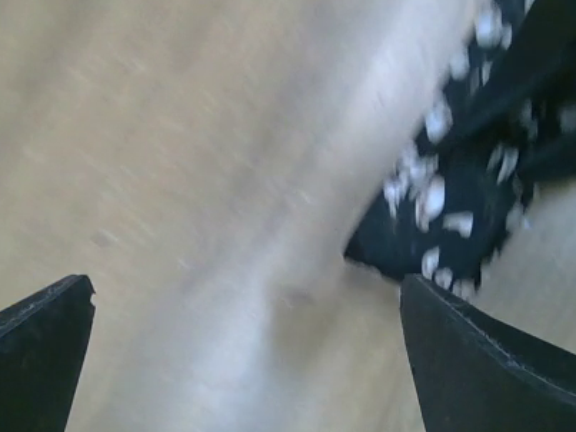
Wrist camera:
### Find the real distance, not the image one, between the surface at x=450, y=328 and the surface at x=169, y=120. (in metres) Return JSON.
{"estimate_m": 0.238}

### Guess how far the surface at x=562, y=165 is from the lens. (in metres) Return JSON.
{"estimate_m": 0.207}

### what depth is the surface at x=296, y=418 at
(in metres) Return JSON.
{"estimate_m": 0.286}

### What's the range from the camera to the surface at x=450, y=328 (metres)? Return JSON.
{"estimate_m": 0.112}

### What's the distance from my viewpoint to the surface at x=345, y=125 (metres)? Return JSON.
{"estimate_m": 0.301}

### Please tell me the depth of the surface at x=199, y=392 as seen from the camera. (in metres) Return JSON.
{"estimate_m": 0.294}

